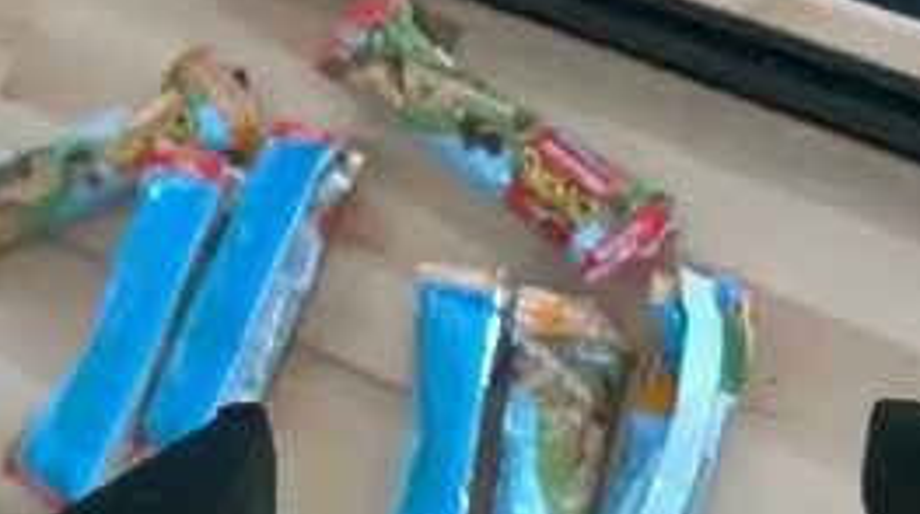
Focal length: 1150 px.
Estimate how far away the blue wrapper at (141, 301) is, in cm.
38.7
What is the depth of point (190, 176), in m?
0.380
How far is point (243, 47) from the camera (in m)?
0.409
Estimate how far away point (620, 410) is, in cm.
35.2
